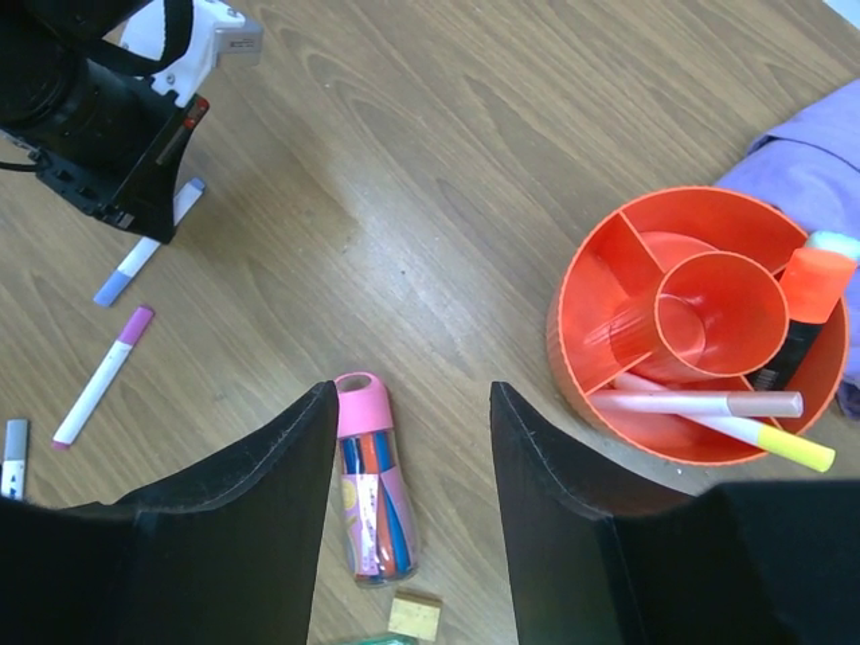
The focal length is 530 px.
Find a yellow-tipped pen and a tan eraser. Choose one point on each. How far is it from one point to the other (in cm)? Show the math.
Yellow-tipped pen: at (753, 437), depth: about 26.3 cm
Tan eraser: at (414, 614), depth: about 34.7 cm
Difference across the image: about 22.0 cm
Depth difference = 34.7 - 26.3 = 8.4 cm
Distance = sqrt(difference across the image^2 + depth difference^2) = sqrt(22.0^2 + 8.4^2) = 23.5 cm
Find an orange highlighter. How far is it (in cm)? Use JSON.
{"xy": [806, 304], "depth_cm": 25.4}
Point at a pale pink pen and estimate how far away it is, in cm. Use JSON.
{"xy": [699, 401], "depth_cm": 27.6}
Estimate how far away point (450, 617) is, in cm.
35.5
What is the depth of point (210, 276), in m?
0.407
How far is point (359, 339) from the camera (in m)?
0.389
